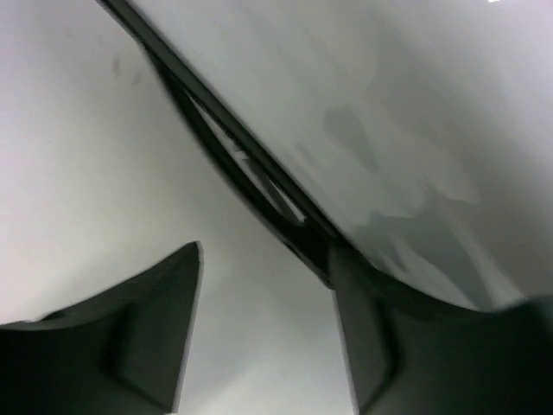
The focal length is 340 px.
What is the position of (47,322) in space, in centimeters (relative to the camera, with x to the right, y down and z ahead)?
(-4.7, 2.3, 6.8)

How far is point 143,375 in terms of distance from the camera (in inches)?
3.49

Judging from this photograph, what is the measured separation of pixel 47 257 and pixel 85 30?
0.167 metres

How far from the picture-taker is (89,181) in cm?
24.3

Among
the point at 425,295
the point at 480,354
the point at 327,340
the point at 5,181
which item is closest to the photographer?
the point at 480,354

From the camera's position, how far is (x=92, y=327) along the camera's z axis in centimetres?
6.6

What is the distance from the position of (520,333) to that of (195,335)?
24.9cm

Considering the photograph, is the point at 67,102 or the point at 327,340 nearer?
the point at 67,102

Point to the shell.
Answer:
(389, 113)

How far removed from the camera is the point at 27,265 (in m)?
0.232

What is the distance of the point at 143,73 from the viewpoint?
25.6 cm

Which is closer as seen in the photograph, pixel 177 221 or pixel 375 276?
pixel 375 276

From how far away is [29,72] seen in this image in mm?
238

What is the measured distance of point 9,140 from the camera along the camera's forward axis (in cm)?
23.3

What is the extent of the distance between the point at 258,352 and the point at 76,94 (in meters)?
0.237

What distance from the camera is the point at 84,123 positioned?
0.245 metres

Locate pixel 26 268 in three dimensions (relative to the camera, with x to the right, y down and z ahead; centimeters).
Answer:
(-17.5, 4.2, 23.2)

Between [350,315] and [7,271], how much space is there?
0.788ft
